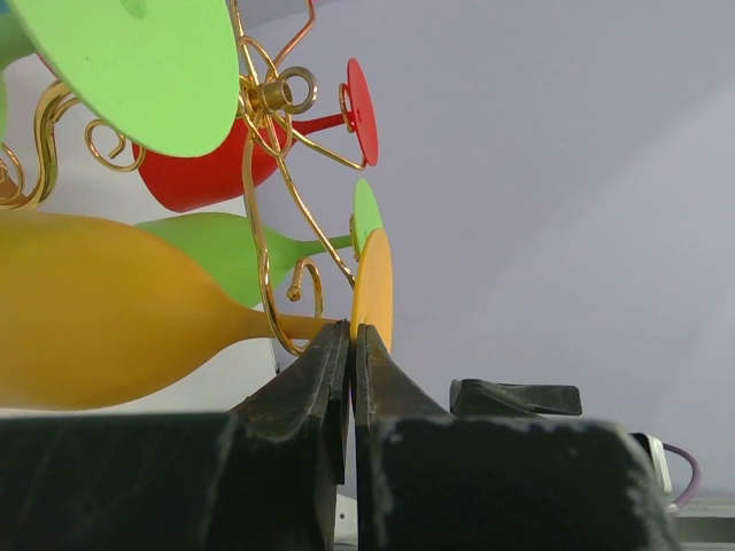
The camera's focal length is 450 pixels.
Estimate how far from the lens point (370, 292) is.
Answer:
Maybe 6.4 inches.
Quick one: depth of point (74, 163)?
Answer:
Approximately 18.8 inches.
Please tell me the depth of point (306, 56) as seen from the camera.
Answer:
It's roughly 32.7 inches from the lens.
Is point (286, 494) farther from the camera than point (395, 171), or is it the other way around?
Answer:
Point (395, 171) is more distant.
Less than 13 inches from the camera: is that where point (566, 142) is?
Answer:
No.
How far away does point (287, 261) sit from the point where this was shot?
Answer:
It's about 11.8 inches away.
